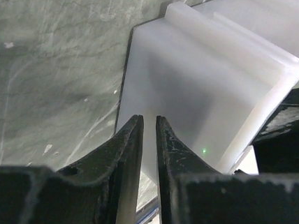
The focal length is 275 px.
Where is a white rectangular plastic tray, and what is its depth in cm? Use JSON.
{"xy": [216, 79], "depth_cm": 12.2}
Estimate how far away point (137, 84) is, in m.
0.158
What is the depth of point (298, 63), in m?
0.129
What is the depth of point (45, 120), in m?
0.132
